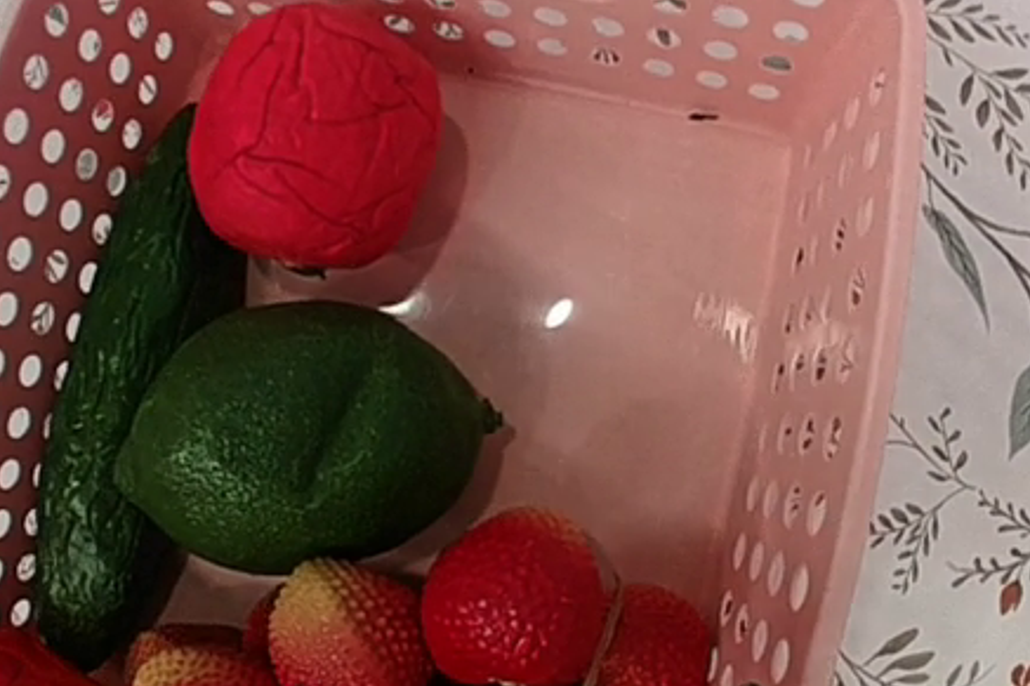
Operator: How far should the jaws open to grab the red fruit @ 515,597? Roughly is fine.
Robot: 4 centimeters
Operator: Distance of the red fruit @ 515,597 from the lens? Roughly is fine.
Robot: 14 centimeters
